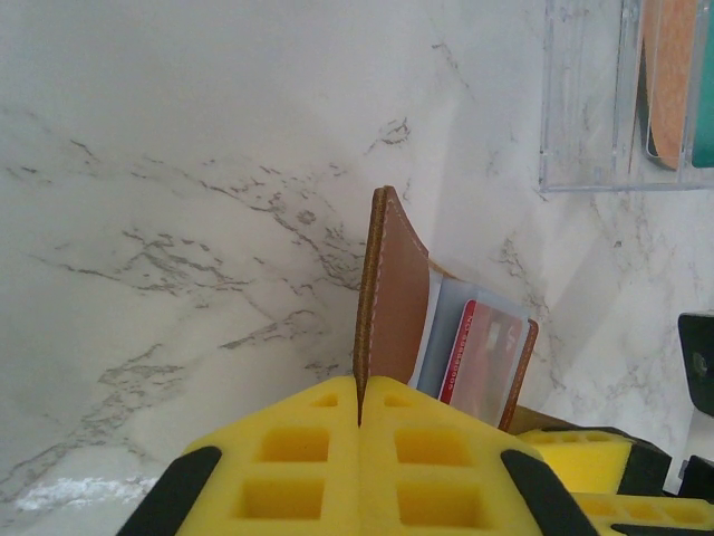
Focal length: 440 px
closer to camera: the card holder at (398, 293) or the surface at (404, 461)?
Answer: Going with the surface at (404, 461).
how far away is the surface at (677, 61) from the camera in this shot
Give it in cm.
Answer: The surface at (677, 61) sits about 30.2 centimetres away.
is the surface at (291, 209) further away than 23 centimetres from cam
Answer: no
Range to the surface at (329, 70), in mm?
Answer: Approximately 122 millimetres.
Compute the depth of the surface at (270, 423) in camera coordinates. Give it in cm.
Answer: About 7.1 centimetres.
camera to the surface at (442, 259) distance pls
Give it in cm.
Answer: It's roughly 16.6 centimetres from the lens.
